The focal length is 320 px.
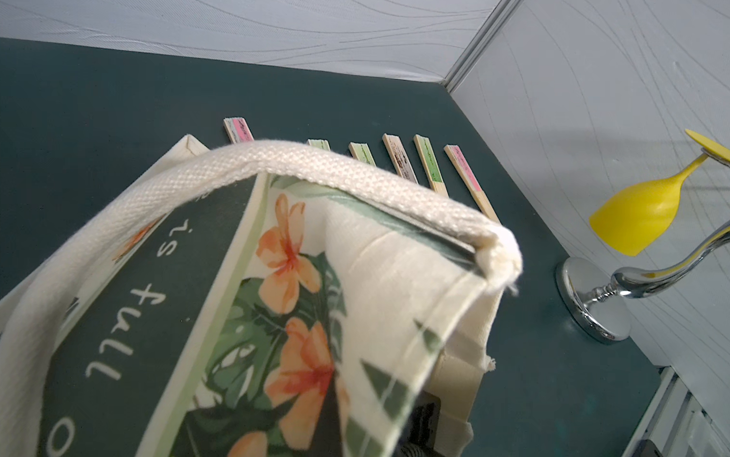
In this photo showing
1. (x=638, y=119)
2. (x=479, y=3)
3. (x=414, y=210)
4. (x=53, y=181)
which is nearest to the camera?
(x=414, y=210)

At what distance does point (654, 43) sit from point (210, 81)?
0.732 m

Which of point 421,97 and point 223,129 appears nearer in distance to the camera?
point 223,129

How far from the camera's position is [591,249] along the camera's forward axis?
0.678 metres

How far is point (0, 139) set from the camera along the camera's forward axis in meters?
0.298

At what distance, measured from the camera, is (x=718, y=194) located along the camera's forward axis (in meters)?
0.527

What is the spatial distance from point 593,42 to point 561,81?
7.7cm

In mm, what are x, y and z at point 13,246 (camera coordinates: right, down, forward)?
(-306, 15, 265)

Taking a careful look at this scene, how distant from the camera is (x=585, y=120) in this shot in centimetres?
64.3

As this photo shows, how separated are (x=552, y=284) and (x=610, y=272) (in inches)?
6.16

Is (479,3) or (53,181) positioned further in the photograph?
(479,3)

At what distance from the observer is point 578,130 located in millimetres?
656

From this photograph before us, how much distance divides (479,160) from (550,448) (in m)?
0.487

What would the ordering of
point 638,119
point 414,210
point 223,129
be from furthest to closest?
point 638,119 → point 223,129 → point 414,210

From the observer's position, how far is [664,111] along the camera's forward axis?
55.5cm

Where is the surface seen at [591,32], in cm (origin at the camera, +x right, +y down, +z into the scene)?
(42.8, -34.9, 60.9)

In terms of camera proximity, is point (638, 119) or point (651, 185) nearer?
point (651, 185)

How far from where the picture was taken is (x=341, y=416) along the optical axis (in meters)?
0.074

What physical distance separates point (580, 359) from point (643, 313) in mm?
214

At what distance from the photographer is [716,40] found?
1.629 ft

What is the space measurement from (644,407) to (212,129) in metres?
0.776

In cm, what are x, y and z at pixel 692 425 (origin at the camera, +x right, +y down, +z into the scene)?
(54.7, 30.5, 58.5)

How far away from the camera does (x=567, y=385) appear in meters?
0.502
